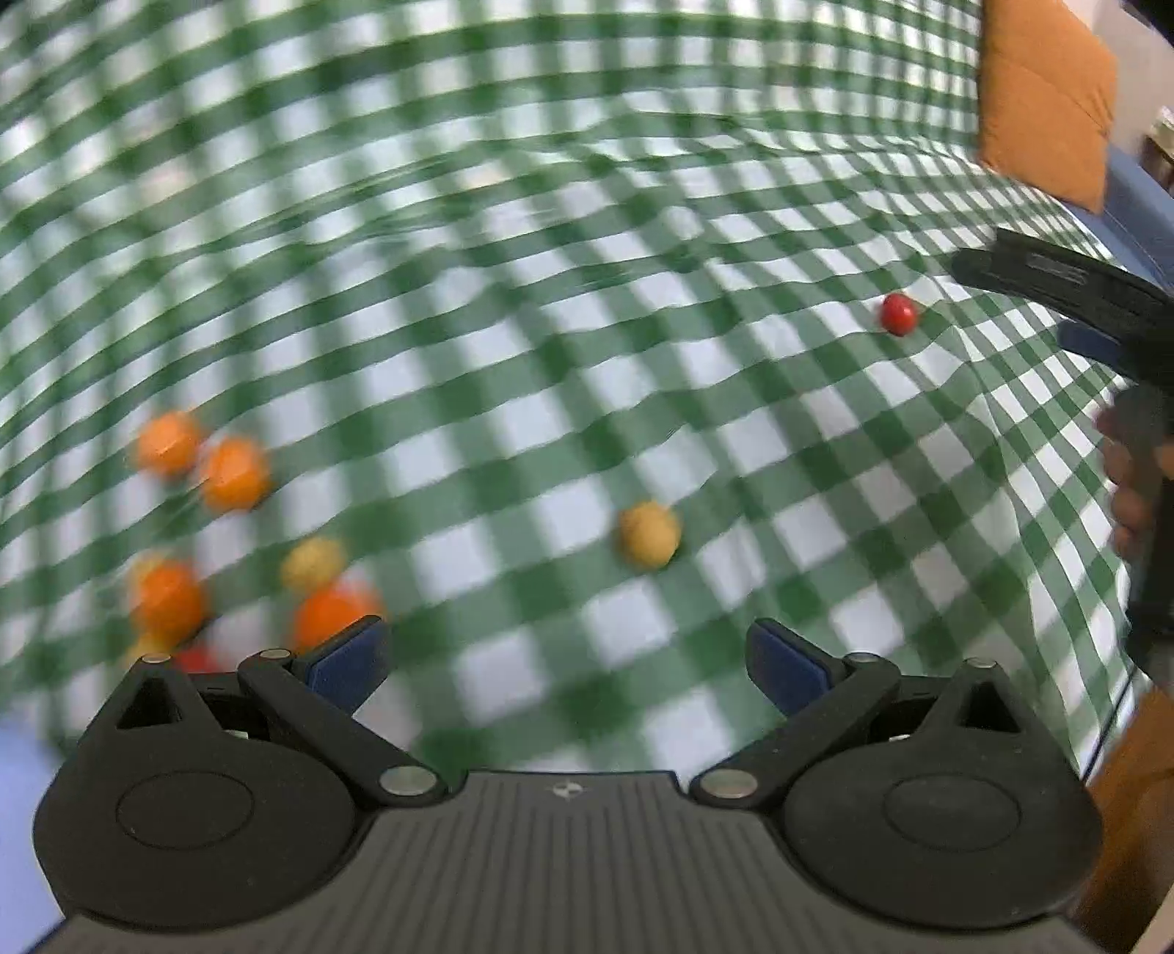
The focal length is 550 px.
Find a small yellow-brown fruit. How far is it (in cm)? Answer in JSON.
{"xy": [650, 528], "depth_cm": 24.3}
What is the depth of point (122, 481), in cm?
25.8
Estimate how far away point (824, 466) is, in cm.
28.0
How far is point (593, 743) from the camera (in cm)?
20.8
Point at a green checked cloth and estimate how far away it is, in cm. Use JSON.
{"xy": [511, 273], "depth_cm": 33.8}
